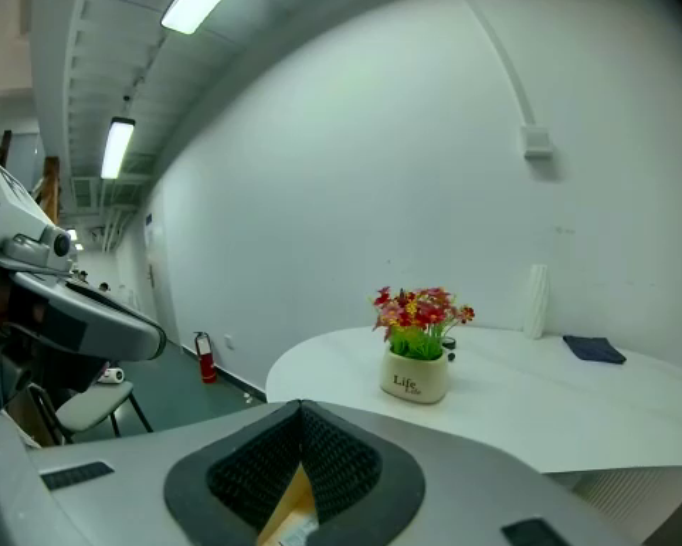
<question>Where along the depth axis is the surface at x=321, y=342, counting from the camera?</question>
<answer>23.9 inches.</answer>
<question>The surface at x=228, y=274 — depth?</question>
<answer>52.4 inches.</answer>
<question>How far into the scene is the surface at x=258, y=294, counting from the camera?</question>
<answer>46.6 inches.</answer>
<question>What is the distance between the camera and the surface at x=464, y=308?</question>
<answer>13.6 inches.</answer>
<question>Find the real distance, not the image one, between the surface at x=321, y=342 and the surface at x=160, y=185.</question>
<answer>112.7 inches.</answer>
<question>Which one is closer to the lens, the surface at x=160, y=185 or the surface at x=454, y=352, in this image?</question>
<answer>The surface at x=454, y=352.</answer>
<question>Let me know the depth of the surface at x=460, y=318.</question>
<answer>13.3 inches.</answer>
